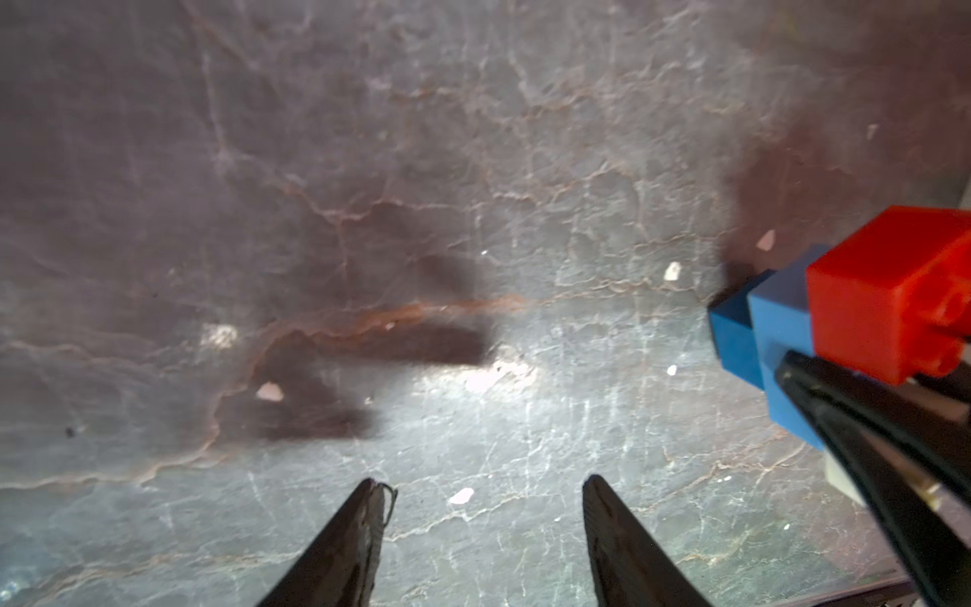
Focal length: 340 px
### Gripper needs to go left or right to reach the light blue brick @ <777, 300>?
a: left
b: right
b

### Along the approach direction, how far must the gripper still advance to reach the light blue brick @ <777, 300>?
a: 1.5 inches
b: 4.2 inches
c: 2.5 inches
a

